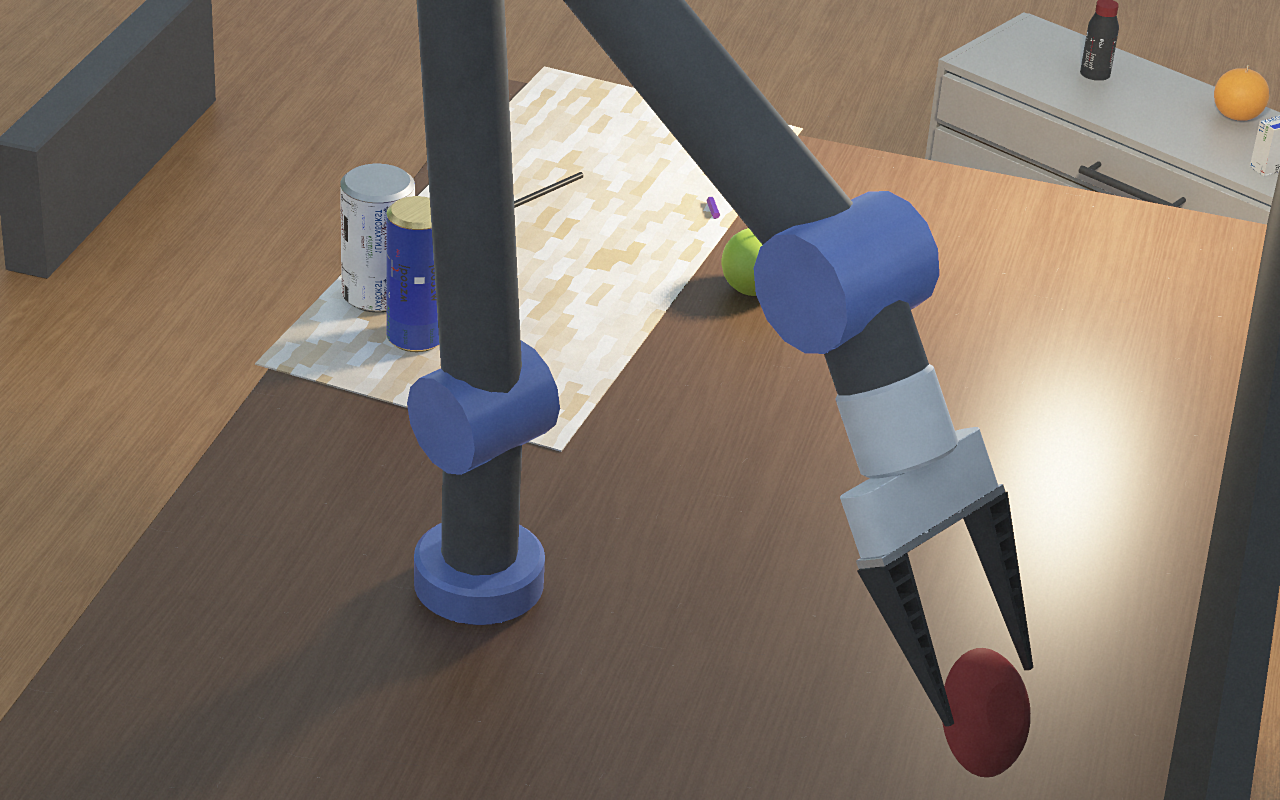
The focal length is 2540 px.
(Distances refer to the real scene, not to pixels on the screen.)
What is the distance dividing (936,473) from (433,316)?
0.772 m

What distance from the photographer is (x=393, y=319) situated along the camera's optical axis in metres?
2.242

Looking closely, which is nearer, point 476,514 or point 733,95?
point 733,95

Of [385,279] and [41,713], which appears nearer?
[41,713]

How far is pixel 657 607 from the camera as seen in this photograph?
198.7cm

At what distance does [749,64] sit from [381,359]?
229.7cm

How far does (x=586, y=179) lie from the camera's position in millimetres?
2526

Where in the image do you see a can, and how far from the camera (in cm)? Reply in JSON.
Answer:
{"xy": [368, 231], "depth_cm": 225.3}

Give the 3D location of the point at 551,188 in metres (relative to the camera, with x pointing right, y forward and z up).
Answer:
(-0.087, 2.497, 0.208)

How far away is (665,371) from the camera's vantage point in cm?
225.8

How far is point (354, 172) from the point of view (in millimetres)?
2268

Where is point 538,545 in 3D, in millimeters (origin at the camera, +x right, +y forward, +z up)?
(-79, 1986, -114)

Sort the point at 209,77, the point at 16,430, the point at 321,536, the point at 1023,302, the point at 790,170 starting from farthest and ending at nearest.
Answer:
the point at 209,77 > the point at 16,430 > the point at 1023,302 > the point at 321,536 > the point at 790,170

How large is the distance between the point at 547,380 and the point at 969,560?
0.404 meters

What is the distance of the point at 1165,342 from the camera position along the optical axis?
7.690ft

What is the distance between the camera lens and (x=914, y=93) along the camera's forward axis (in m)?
4.381

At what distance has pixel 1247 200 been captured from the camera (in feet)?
10.809

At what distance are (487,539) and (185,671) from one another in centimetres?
24.6
